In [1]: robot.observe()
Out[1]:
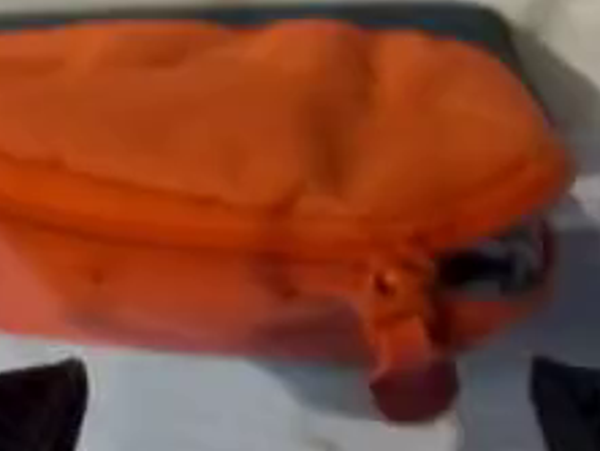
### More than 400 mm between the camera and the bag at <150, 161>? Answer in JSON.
{"answer": false}

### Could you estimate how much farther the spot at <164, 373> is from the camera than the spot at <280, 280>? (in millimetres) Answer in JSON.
{"answer_mm": 121}

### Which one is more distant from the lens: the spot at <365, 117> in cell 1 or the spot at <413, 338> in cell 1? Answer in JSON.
{"answer": "spot at <365, 117> in cell 1"}

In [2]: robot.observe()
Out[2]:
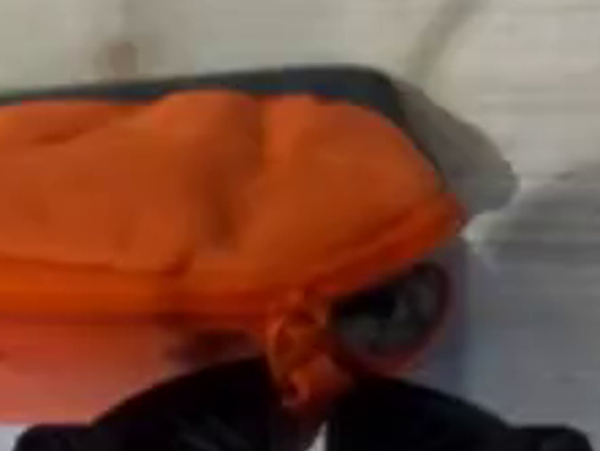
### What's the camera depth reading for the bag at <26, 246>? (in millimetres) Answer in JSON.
{"answer_mm": 196}

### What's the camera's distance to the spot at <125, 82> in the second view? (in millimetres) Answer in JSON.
{"answer_mm": 271}

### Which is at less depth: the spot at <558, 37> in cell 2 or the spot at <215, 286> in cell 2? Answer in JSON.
{"answer": "spot at <215, 286> in cell 2"}

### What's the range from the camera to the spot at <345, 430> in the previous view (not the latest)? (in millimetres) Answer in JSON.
{"answer_mm": 279}

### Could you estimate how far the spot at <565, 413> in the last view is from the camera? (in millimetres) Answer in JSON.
{"answer_mm": 248}

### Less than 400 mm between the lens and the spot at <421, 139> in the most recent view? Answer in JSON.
{"answer": true}

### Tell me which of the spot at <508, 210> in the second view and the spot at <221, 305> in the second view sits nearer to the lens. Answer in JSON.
{"answer": "spot at <221, 305> in the second view"}

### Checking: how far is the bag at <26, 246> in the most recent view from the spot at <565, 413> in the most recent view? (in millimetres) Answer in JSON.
{"answer_mm": 139}

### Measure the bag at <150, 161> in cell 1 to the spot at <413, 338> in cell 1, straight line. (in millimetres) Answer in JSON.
{"answer_mm": 58}

